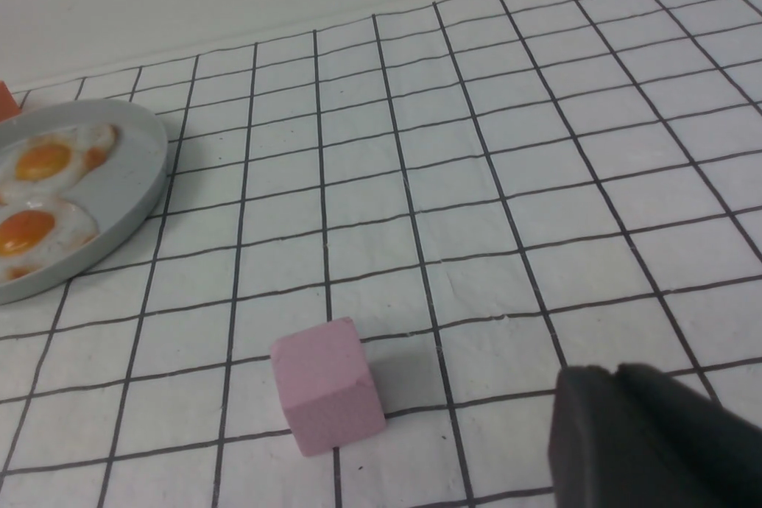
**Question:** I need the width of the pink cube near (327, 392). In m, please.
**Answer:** Around 0.034 m across.

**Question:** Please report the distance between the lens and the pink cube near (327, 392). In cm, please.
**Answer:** 24.2 cm or so.

